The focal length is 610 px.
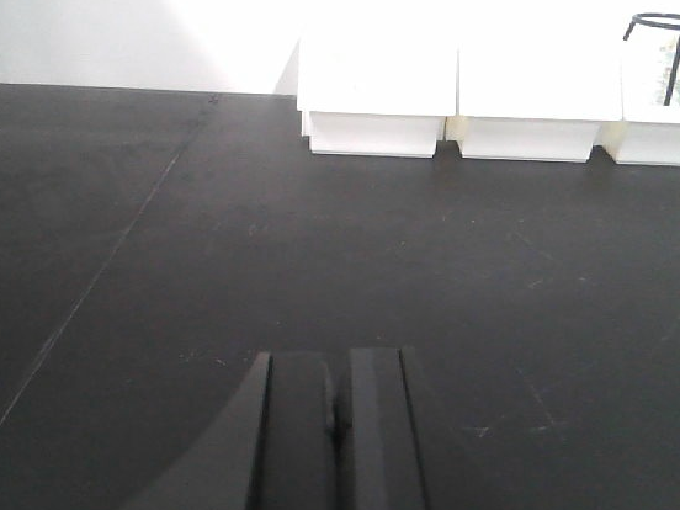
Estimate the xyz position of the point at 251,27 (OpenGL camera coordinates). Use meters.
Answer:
(-0.112, 0.290, -0.770)

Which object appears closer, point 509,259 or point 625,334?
point 625,334

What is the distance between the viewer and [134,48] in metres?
0.788

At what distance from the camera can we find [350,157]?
625 mm

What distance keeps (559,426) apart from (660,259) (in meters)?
0.216

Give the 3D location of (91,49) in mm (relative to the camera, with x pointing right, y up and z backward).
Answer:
(-324, 268, -790)

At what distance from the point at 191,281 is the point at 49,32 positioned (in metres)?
0.541

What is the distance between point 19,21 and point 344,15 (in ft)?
1.363

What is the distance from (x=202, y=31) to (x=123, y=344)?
0.536 m

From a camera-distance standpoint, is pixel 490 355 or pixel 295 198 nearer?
pixel 490 355

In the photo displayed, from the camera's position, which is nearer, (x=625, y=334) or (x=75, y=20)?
(x=625, y=334)

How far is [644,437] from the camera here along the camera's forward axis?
320mm

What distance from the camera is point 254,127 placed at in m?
0.692

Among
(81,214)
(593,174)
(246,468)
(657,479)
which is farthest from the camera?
(593,174)

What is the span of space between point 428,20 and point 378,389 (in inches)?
28.89

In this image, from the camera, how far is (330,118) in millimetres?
610

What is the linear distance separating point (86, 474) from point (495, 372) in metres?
0.222

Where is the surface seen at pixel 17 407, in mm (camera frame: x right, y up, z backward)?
(-167, -79, -318)

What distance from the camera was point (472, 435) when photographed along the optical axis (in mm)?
315

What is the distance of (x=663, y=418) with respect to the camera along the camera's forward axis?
0.333m

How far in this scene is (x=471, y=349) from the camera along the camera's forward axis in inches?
14.66

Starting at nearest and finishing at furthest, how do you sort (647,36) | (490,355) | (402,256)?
(490,355) < (402,256) < (647,36)

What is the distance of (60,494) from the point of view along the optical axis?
0.275 metres
